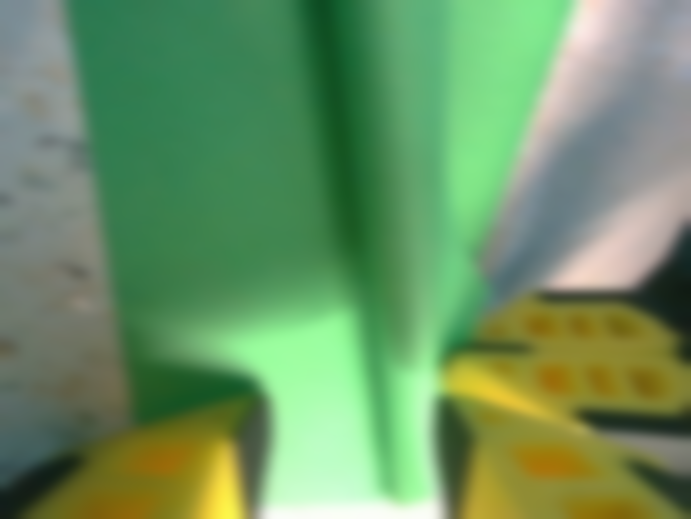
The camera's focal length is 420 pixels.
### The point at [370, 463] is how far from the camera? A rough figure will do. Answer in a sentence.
That's 148 millimeters.

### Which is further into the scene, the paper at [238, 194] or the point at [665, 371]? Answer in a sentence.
The point at [665, 371] is more distant.

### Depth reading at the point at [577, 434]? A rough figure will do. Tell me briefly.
Depth: 70 millimeters.

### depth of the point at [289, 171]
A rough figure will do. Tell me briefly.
69 millimeters from the camera.

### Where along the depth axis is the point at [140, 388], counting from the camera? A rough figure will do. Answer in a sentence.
It's 70 millimeters away.

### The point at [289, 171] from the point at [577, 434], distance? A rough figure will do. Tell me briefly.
Best guess: 65 millimeters.

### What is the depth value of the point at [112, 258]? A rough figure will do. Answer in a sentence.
I'd say 57 millimeters.

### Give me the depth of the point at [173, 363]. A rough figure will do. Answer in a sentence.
It's roughly 72 millimeters from the lens.

